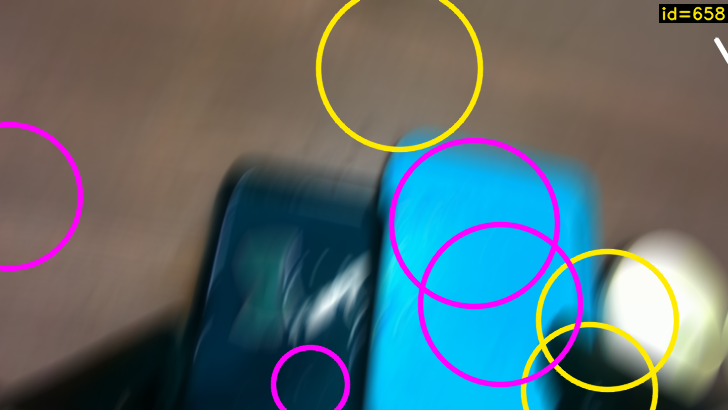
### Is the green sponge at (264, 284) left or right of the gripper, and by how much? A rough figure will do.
11 cm to the left

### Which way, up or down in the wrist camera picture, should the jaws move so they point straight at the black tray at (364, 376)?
down

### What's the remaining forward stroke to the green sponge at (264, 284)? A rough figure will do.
roughly 24 cm

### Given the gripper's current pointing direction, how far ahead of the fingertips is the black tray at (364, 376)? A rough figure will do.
roughly 21 cm

